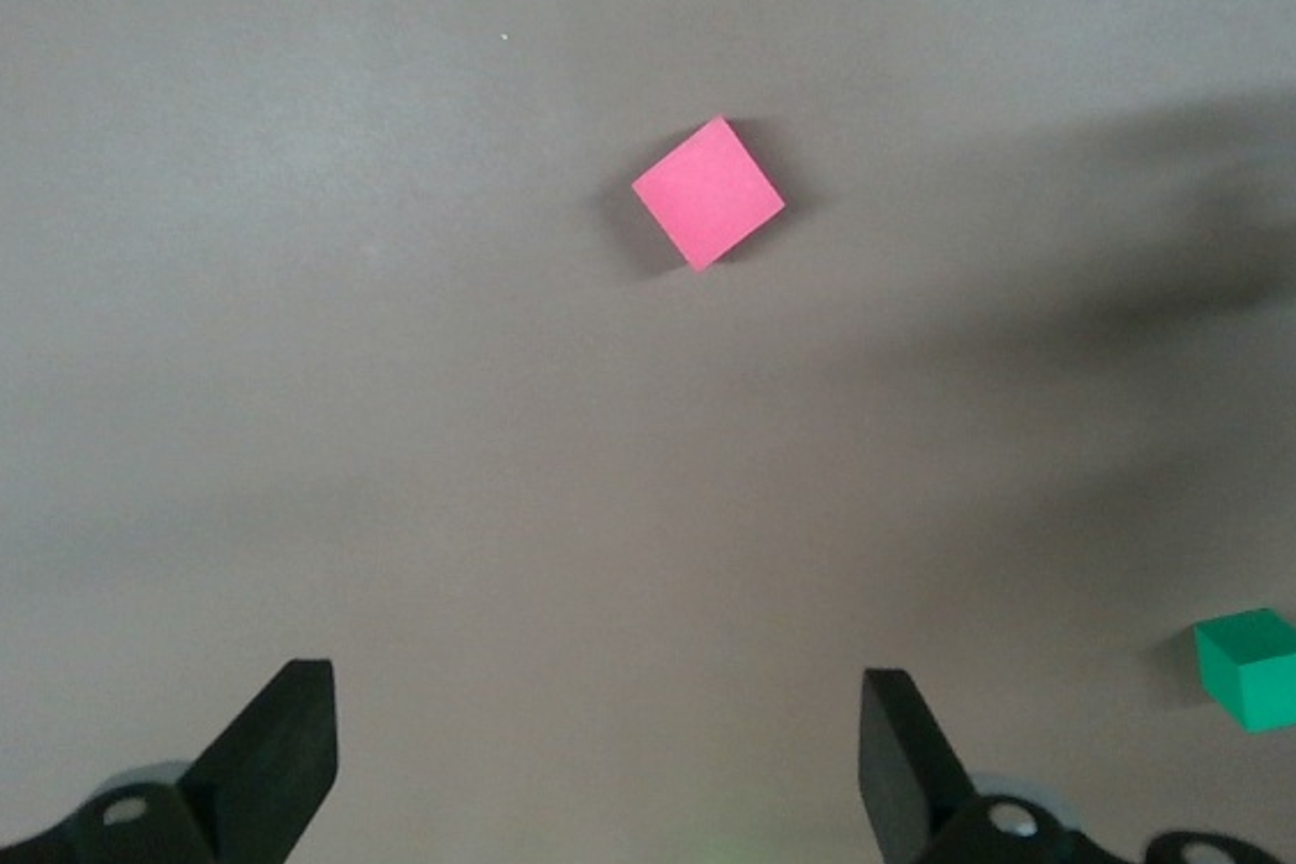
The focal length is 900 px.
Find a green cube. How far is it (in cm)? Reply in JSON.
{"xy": [1260, 664], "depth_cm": 54.0}
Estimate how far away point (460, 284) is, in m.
0.549
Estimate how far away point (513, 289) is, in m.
0.549
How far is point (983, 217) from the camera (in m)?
0.528
